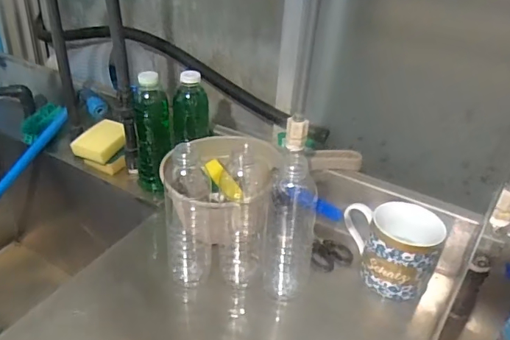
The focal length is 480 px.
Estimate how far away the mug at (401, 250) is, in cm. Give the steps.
Endpoints: (347, 229), (447, 229)
True size ~ 13.6 cm
Apparent size = 447 - 347 = 100 px
Depth = focal length * true size / apparent size = 480 * 13.6 / 100 = 65.3 cm
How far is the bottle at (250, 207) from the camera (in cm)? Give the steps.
Endpoints: (249, 143), (238, 287)
True size ~ 19.3 cm
Apparent size = sqrt((249 - 238)**2 + (287 - 143)**2) = 144 px
Depth = focal length * true size / apparent size = 480 * 19.3 / 144 = 64.3 cm
